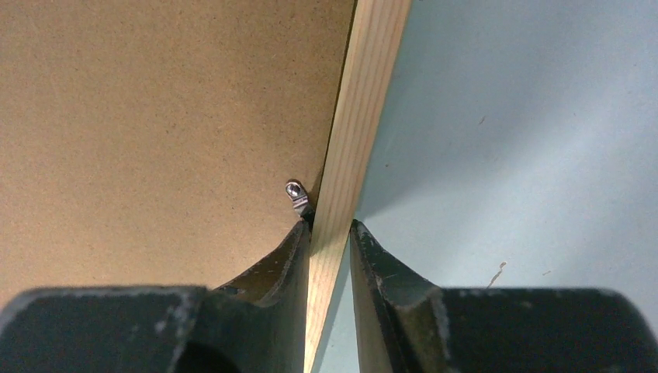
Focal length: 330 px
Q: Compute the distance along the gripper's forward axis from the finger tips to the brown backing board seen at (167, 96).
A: 32 mm
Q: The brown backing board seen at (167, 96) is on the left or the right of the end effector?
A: left
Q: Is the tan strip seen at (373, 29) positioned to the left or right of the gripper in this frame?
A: right
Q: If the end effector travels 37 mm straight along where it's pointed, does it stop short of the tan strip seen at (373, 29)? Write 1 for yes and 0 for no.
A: 0
